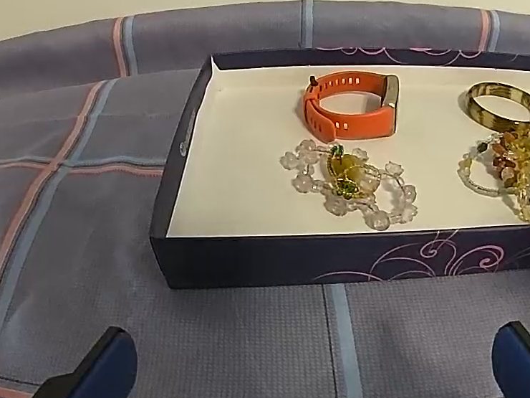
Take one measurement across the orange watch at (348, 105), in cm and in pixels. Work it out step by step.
True size: about 5.8 cm
Edges: (303, 109), (397, 102)
Size in pixels = sqrt((397 - 303)^2 + (109 - 102)^2) = 94 px
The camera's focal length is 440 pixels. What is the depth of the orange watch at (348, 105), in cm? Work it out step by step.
Distance from the camera = focal length * true size / size in pixels = 440 * 5.8 / 94 = 27.1 cm
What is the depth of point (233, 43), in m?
0.365
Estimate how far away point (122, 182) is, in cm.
24.2
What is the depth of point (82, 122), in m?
0.289
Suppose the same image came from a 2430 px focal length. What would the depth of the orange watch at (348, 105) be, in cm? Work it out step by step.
Distance from the camera = focal length * true size / size in pixels = 2430 * 5.8 / 94 = 149.9 cm
